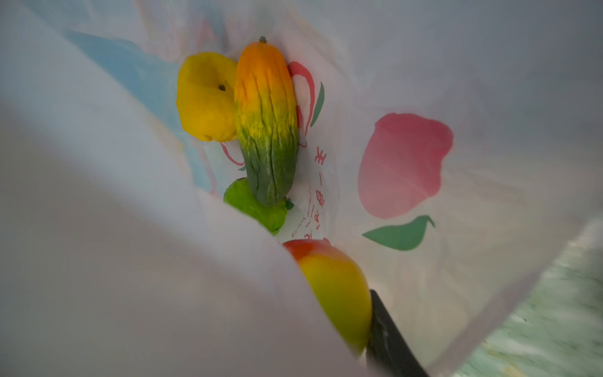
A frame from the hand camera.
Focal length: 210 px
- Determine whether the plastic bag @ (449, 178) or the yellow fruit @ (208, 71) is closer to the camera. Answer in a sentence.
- Comparing the plastic bag @ (449, 178) with the yellow fruit @ (208, 71), the nearer to the camera is the plastic bag.
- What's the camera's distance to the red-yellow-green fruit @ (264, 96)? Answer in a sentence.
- The scene depth at the red-yellow-green fruit @ (264, 96) is 16.0 centimeters.
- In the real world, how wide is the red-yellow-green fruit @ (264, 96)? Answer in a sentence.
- The width across the red-yellow-green fruit @ (264, 96) works out to 5.0 centimeters.
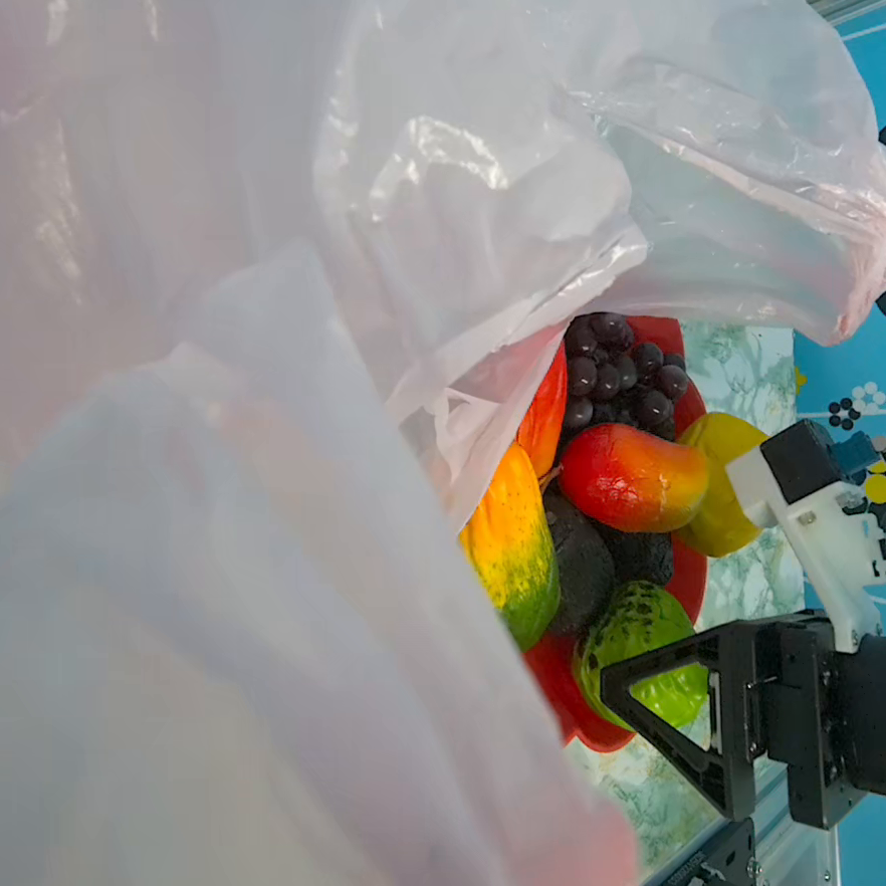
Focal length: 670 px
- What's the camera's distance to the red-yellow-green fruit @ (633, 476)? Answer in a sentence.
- The scene depth at the red-yellow-green fruit @ (633, 476) is 33.5 centimeters.
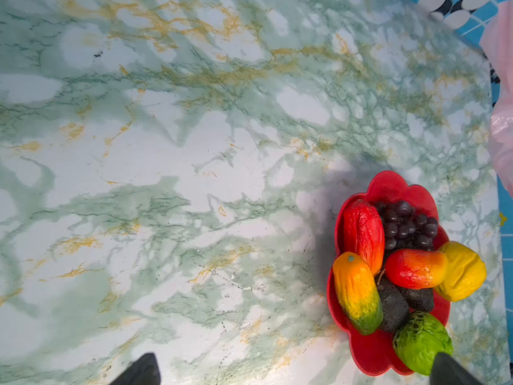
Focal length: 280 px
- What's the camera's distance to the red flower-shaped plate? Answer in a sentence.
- The scene depth at the red flower-shaped plate is 36.2 centimeters.
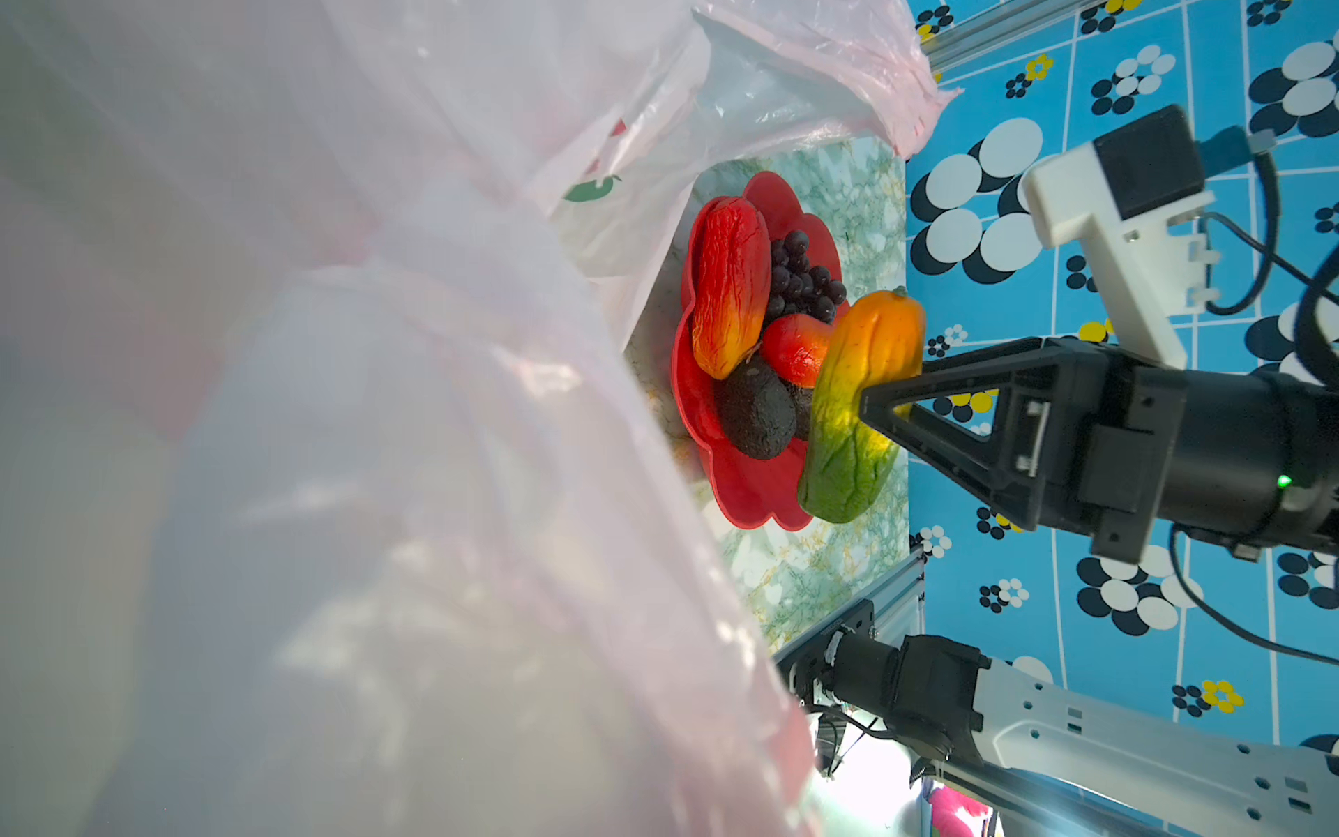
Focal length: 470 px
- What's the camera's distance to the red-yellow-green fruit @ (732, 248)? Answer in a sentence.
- The scene depth at the red-yellow-green fruit @ (732, 248) is 29.8 centimeters.
